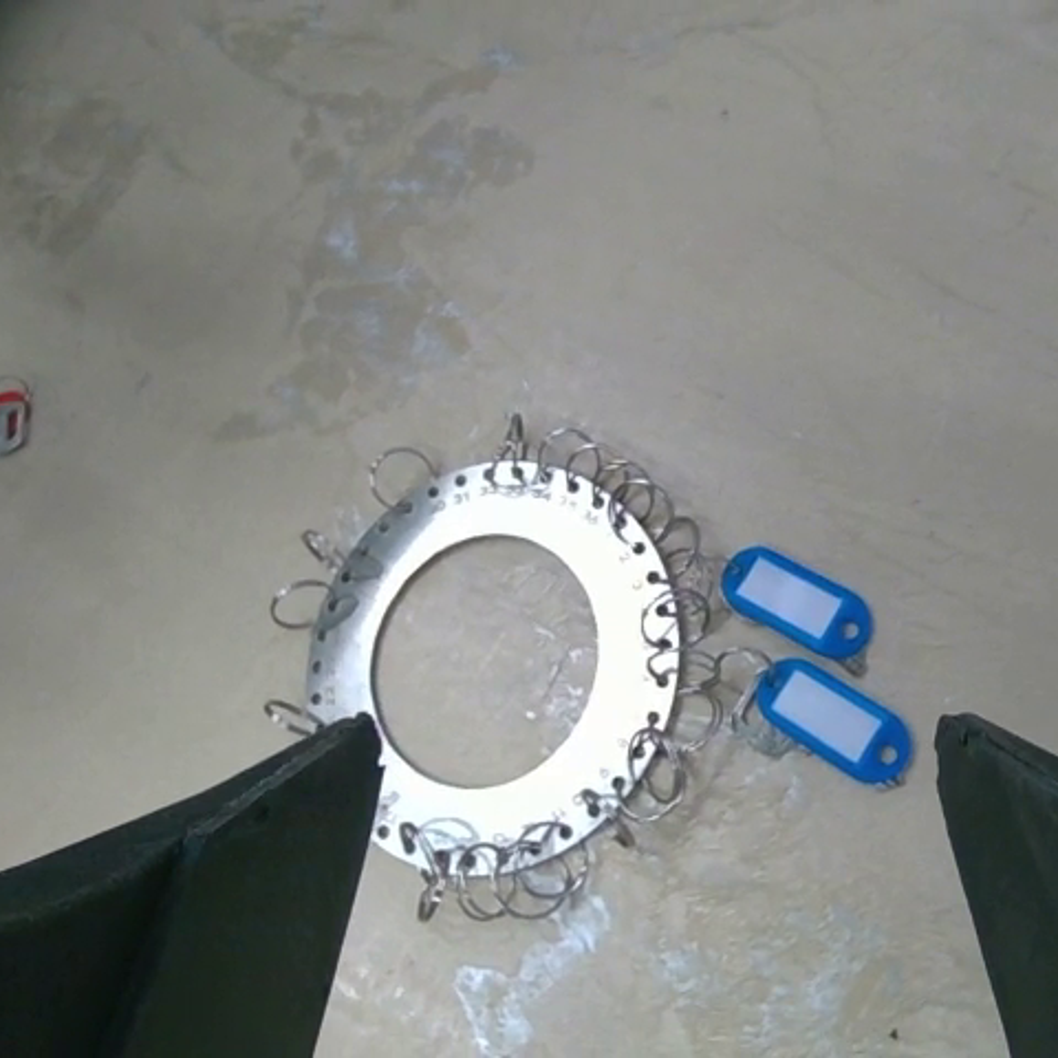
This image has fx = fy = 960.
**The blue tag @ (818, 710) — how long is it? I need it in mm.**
49 mm.

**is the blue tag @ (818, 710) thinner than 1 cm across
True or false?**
False.

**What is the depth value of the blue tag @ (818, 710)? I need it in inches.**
11.2 in.

